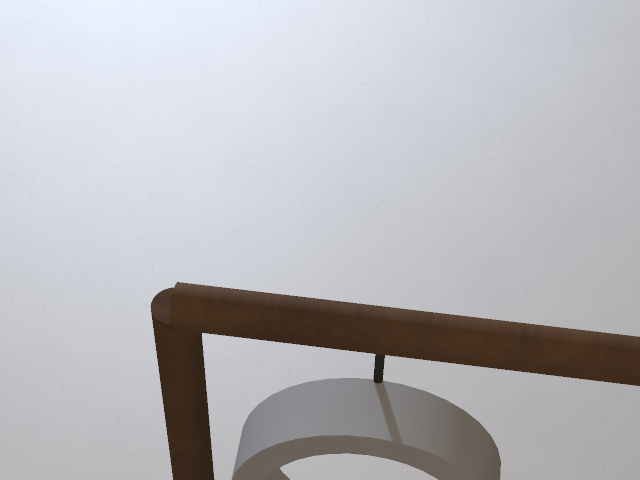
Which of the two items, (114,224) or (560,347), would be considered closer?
(560,347)

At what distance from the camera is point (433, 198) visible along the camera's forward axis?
1115mm

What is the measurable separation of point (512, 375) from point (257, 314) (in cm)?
60.2

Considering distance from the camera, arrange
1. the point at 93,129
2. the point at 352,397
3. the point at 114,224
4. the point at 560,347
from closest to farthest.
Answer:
the point at 560,347
the point at 352,397
the point at 114,224
the point at 93,129

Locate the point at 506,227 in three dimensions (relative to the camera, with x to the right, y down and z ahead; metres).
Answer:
(0.161, -0.011, 1.092)

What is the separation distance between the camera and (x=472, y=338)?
408mm

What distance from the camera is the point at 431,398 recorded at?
1.439 ft

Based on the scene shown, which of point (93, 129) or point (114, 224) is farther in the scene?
point (93, 129)

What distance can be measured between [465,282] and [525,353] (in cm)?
64.5

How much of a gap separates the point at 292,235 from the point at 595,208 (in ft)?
0.880

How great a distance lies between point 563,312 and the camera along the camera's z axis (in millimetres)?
1029

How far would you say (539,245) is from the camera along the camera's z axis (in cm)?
107.9

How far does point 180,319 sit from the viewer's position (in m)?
0.417

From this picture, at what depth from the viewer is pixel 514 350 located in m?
0.407

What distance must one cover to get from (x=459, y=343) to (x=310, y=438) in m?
0.062

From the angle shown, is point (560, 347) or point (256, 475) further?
point (256, 475)

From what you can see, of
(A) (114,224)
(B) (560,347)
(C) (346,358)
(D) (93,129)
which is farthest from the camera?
(D) (93,129)

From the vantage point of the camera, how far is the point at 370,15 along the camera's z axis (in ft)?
4.234

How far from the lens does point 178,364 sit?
1.426 feet

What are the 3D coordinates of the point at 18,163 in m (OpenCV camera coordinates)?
(-0.271, -0.069, 1.136)

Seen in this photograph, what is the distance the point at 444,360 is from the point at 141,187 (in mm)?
738

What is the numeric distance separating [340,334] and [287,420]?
4.5 centimetres

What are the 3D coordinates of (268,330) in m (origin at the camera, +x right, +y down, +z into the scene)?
(-0.017, 0.030, 0.414)
